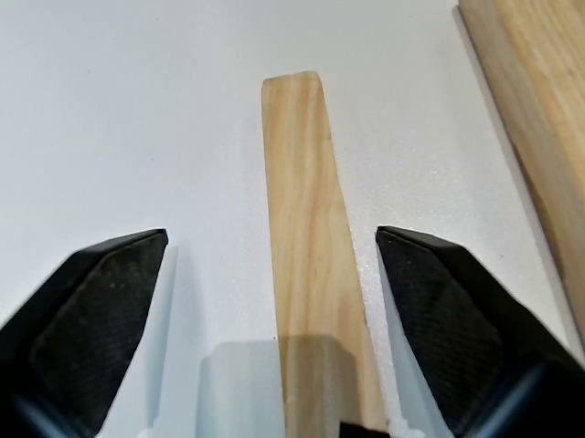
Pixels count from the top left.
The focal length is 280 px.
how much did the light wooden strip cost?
Can't tell its price from a photo.
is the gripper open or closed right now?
It's open, with the fingers apart on either side of the wooden strip.
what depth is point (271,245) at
Seen from the camera, point (271,245) lies at a depth of 103 millimeters.
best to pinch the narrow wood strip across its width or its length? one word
Width
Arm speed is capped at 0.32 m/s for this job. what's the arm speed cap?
0.32 m/s
